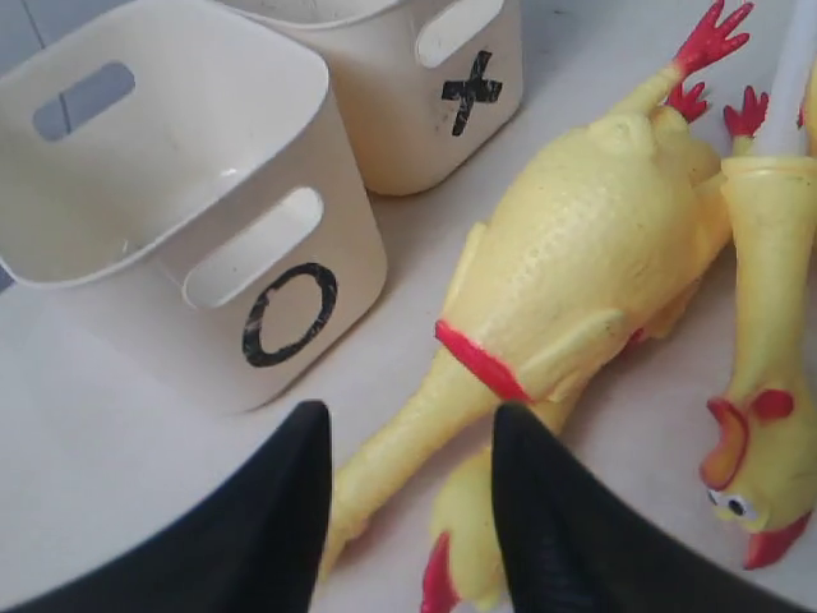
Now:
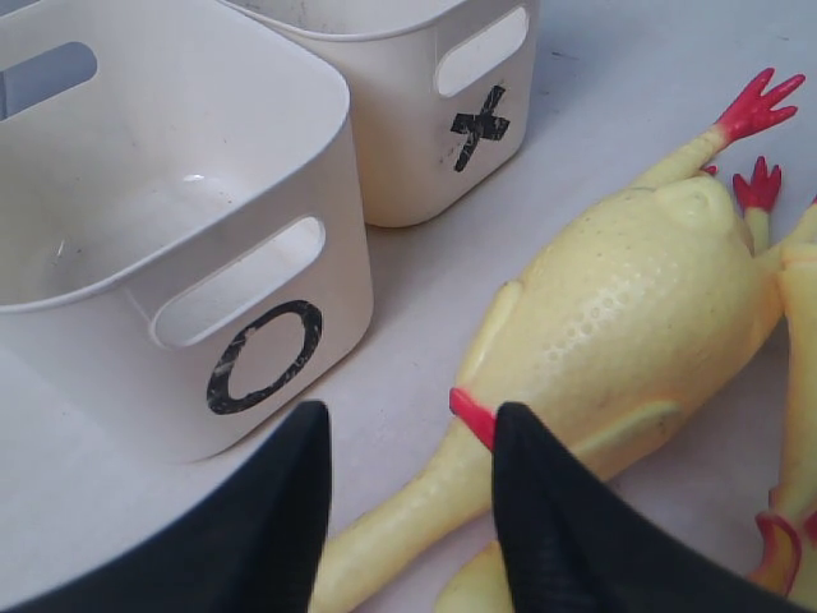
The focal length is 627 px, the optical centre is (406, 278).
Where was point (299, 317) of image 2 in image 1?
[313, 278]
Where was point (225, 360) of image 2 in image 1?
[253, 318]
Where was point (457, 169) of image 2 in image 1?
[455, 133]
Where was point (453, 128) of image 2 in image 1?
[444, 96]
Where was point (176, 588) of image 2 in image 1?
on the gripper
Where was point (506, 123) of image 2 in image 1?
[498, 85]
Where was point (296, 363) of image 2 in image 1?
[319, 320]
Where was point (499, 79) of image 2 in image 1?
[483, 45]
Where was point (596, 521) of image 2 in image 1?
on the gripper
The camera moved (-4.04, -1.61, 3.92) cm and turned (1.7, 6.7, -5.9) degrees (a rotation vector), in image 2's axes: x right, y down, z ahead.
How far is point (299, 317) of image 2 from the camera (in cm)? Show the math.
In image 1: (313, 278)
Lens distortion: small
Without the rotation = (313, 278) rotated by (-1.7, -6.7, 5.9) degrees = (236, 283)
Parallax in x = 236 - 299 = -63 px
Pixels from centre = 236 - 406 = -170 px
Depth = (focal length × move right - pixels from centre × move ahead) / parallax = (627 × (-4.04) - (-170) × 3.92) / (-63) = (-2533.08 - (-666.4)) / (-63) = -1866.68 / (-63) = 29.6 cm
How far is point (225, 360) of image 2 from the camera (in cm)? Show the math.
In image 1: (253, 318)
Lens distortion: small
Without the rotation = (253, 318) rotated by (-1.7, -6.7, 5.9) degrees = (168, 318)
Parallax in x = 168 - 225 = -57 px
Pixels from centre = 168 - 406 = -238 px
Depth = (focal length × move right - pixels from centre × move ahead) / parallax = (627 × (-4.04) - (-238) × 3.92) / (-57) = (-2533.08 - (-932.96)) / (-57) = -1600.12 / (-57) = 28.1 cm
